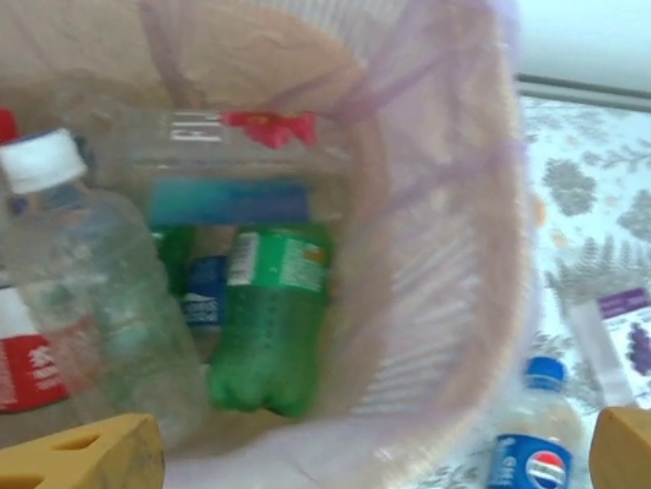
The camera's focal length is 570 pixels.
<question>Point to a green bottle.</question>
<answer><267, 322></answer>
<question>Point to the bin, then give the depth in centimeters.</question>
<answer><479, 243>, 17 centimeters</answer>
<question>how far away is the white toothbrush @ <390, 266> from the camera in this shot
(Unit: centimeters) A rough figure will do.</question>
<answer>There isn't a white toothbrush in this view.</answer>
